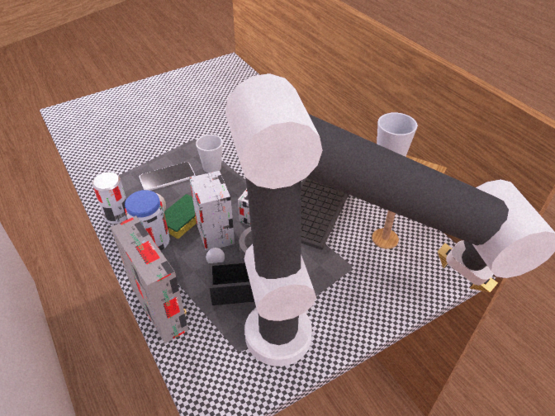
Which sits in front relative to the camera, the can at <111, 197> or the box at <151, 278>? Reply in plain English.
=> The box is nearer.
Camera distance of the jar at <149, 215>? (Unit: millimeters) Reply in plain English.
=> The camera is 1064 mm from the jar at <149, 215>.
From the camera, how far is the ball at <215, 256>? (Unit: millimeters) Reply in plain English.
=> Looks like 1095 mm.
Please report the distance between the lens and the surface at <341, 196>. (Unit: millimeters) Reply in plain English.
=> Around 1267 mm.
